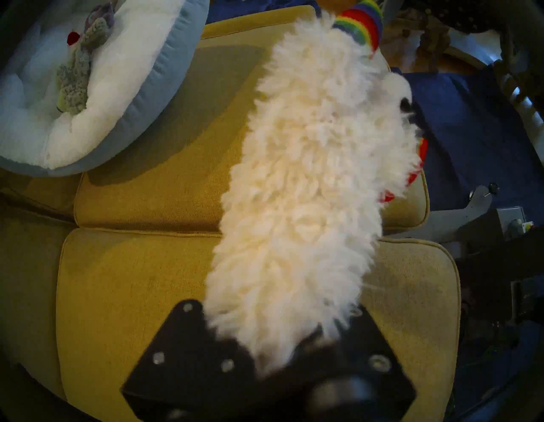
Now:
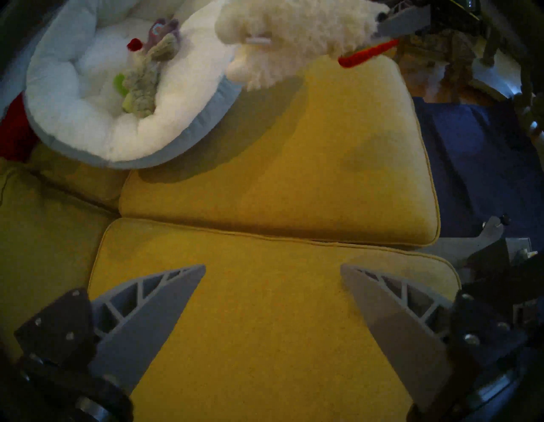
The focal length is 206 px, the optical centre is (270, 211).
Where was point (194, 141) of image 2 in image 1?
[136, 132]
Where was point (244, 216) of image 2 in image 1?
[205, 214]
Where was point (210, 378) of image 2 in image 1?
hidden
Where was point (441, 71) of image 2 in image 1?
[416, 40]
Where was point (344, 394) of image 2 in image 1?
hidden
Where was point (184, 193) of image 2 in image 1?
[135, 193]
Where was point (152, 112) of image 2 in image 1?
[85, 106]
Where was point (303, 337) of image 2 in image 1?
hidden
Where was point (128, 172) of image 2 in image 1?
[79, 177]
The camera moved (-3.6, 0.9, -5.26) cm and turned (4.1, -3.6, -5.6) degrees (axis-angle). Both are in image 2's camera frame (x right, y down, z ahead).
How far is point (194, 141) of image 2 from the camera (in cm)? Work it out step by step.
Same point in image 1: (136, 132)
Lens distortion: too large to triangulate
Depth by eye ~ 35.7 cm
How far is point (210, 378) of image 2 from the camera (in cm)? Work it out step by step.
Same point in image 1: hidden, so can't triangulate
Depth by eye ~ 25.1 cm
